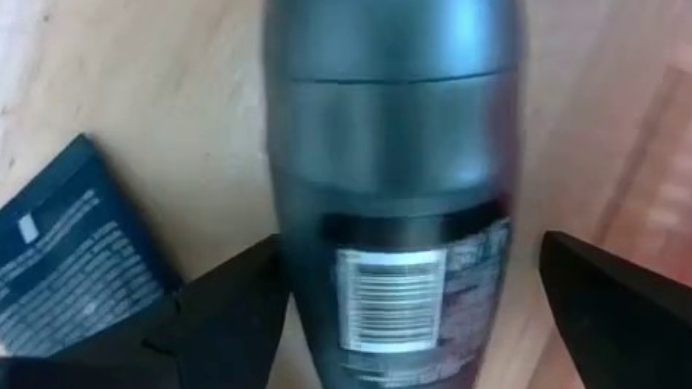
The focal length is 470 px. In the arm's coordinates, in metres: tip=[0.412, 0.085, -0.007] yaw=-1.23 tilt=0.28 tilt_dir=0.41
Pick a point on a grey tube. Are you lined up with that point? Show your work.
Grey tube: pixel (392, 169)
Where the gripper would land: (426, 259)
Offset right in the picture ≈ -0.009 m
Offset up in the picture ≈ 0.022 m
Picture right, in the arm's axes = (cos(yaw), sin(yaw)) = (cos(-1.23), sin(-1.23)) = (0.334, -0.942)
Picture up, in the arm's axes = (-sin(yaw), cos(yaw)) = (0.942, 0.334)
Move = offset right · picture right + offset up · picture up = -0.009 · (0.334, -0.942) + 0.022 · (0.942, 0.334) = (0.018, 0.016) m
Target = tip + move = (0.412, 0.085) + (0.018, 0.016) = (0.430, 0.101) m
Distance to move = √(0.018² + 0.016²) = 0.024 m
Lined up (within 0.02 m)? 0.024 ≥ 0.02, so no
